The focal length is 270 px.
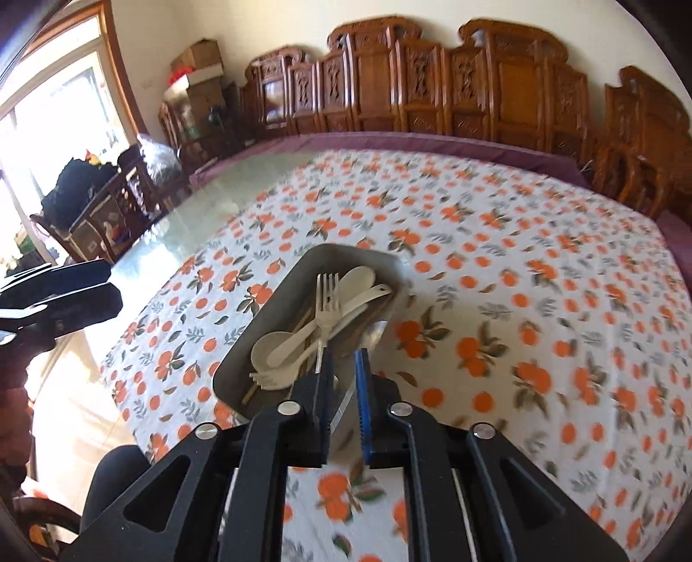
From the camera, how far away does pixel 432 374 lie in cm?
23.5

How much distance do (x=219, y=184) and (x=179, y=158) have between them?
99.4cm

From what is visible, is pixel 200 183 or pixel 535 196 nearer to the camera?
pixel 535 196

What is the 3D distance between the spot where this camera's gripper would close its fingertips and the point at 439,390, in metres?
0.138

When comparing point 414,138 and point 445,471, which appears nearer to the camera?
point 445,471

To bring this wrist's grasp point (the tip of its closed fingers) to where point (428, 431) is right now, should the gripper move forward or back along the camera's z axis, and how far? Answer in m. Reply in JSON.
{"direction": "back", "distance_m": 0.063}

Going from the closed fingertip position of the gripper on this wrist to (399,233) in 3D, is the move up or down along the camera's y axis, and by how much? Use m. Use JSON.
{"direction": "up", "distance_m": 0.124}

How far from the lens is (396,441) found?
69 millimetres

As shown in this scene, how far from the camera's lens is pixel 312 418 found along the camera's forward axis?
0.255 feet

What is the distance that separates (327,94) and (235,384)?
153.2 centimetres

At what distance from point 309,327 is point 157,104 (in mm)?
2272

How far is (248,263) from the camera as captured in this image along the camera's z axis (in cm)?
40.7

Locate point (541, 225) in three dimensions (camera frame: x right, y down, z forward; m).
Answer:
(0.329, -0.111, 0.346)

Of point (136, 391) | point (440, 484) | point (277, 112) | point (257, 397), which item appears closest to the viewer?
point (440, 484)

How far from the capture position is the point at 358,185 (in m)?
0.520

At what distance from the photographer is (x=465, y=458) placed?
61 millimetres

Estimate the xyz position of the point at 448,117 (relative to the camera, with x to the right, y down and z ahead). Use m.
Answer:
(0.481, -0.805, 0.971)

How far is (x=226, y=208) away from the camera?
0.584 meters

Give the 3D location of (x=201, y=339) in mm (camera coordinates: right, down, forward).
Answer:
(-191, 63, 317)

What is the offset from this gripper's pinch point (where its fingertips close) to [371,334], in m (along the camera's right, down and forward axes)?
(0.027, 0.008, 0.141)

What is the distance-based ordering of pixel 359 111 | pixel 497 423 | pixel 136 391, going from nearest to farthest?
pixel 497 423 < pixel 136 391 < pixel 359 111

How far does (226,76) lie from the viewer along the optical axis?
4.539ft

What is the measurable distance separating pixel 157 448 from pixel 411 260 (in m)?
0.401

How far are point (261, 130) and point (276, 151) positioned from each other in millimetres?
543

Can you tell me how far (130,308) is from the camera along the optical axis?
0.404 metres

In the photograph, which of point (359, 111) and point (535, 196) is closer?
point (535, 196)

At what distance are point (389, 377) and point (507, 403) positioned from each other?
0.386ft
